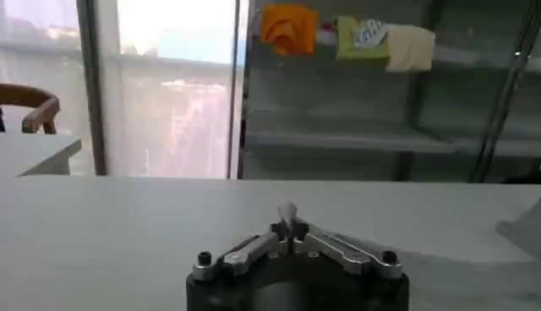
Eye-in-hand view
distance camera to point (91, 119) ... 1.44 m.
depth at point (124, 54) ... 1.38 m.
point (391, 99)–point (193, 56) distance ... 1.04 m.
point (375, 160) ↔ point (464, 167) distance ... 0.55 m.
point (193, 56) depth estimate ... 1.41 m.
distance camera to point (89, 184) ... 0.39 m.
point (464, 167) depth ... 1.59 m.
